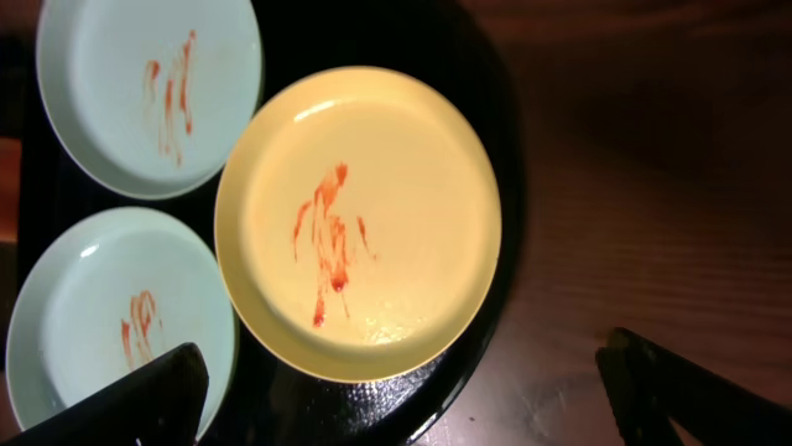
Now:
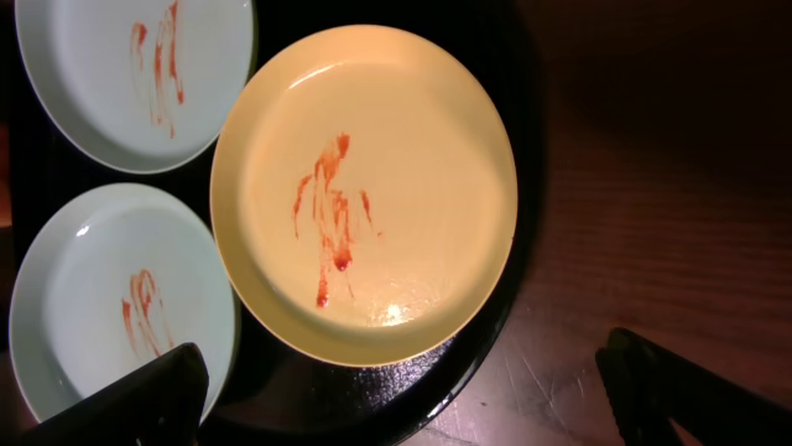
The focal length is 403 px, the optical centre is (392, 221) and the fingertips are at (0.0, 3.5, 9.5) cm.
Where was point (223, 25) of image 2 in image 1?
[232, 65]
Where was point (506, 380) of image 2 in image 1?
[493, 396]
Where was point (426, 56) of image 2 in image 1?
[418, 95]
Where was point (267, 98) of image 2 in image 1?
[272, 131]
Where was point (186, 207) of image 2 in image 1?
[190, 231]
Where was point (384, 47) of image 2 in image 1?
[380, 86]
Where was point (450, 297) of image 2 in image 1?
[440, 316]
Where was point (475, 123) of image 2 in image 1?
[464, 156]
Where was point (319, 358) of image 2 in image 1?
[317, 375]
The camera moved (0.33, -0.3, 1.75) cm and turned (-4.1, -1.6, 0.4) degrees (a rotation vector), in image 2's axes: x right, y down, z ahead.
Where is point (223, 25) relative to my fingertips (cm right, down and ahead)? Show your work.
Same point in image 1: (232, 65)
Lens distortion: small
Without the rotation = (232, 65) rotated by (4.1, 1.6, -0.4) degrees = (239, 34)
Shift in x = 239 - 223 = 16 px
Pixels from centre = 239 - 392 = -153 px
Depth = (focal length * move right - pixels from centre * move ahead) / shift = (403 * 0.33 - (-153) * 1.75) / 16 = (132.99 - (-267.75)) / 16 = 400.74 / 16 = 25.0 cm
Right of the camera = (x - centre x) * depth / focal length = (223 - 392) * 25.0 / 403 = -10.5 cm
Down from the camera = (y - centre y) * depth / focal length = (25 - 221) * 25.0 / 403 = -12.2 cm
Offset = (right, down, depth) - fingertips = (-10.5, -12.2, 25.0) - (0.0, 3.5, 9.5) = (-10.5, -15.7, 15.5) cm
Is that point where the fingertips would close? no
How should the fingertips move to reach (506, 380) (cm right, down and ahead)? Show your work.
Same point in image 1: (493, 396)
Lens distortion: small
Without the rotation = (493, 396) rotated by (4.1, 1.6, -0.4) degrees = (503, 363)
Shift in y = 363 - 380 = -17 px
Pixels from centre = 363 - 221 = 142 px
Depth = (focal length * move down - pixels from centre * move ahead) / shift = (403 * (-0.3) - 142 * 1.75) / (-17) = (-120.9 - 248.5) / (-17) = -369.4 / (-17) = 21.7 cm
Right of the camera ≈ 6.2 cm
Down from the camera ≈ 8.7 cm
Offset = (right, down, depth) - fingertips = (6.2, 8.7, 21.7) - (0.0, 3.5, 9.5) = (6.2, 5.2, 12.2) cm
Is that point where the fingertips would close? no
